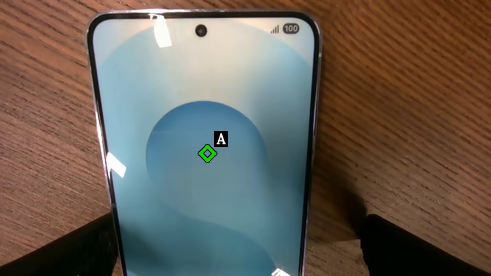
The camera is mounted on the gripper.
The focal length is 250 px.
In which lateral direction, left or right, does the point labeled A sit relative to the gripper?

Left

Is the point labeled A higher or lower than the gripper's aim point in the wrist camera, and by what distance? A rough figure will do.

Up by 3 centimeters

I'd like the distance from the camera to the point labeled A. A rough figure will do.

Approximately 8 centimeters

